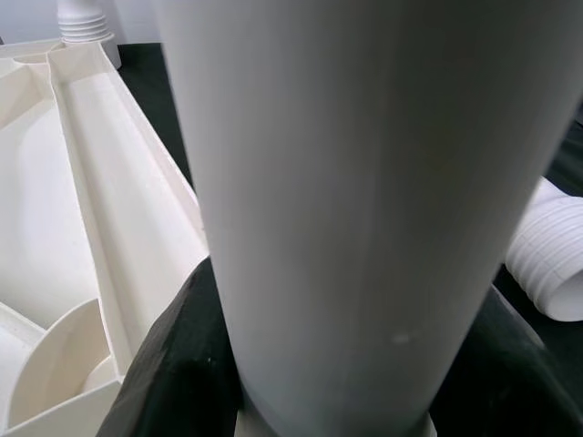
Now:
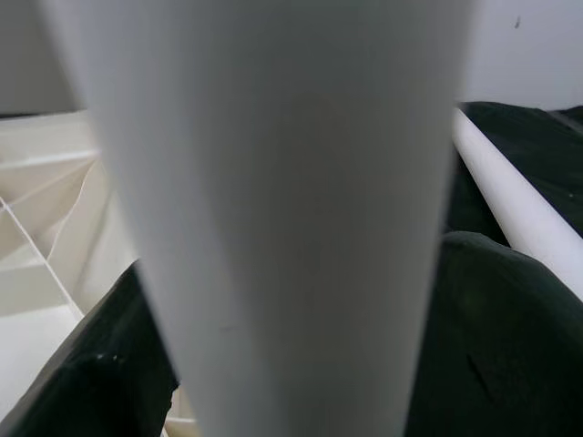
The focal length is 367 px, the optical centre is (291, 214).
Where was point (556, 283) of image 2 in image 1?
on the gripper
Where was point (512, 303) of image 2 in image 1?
on the gripper
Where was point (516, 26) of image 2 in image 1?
out of view
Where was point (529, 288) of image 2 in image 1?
on the gripper
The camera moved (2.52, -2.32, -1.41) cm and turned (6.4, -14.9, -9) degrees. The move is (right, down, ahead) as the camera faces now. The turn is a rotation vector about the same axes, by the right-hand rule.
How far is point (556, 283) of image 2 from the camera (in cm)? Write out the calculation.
Match in image 1: it moves with the camera, so can't triangulate
Depth by eye ≈ 6.4 cm
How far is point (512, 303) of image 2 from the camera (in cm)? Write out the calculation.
Match in image 1: it moves with the camera, so can't triangulate
Depth by eye ≈ 6.2 cm
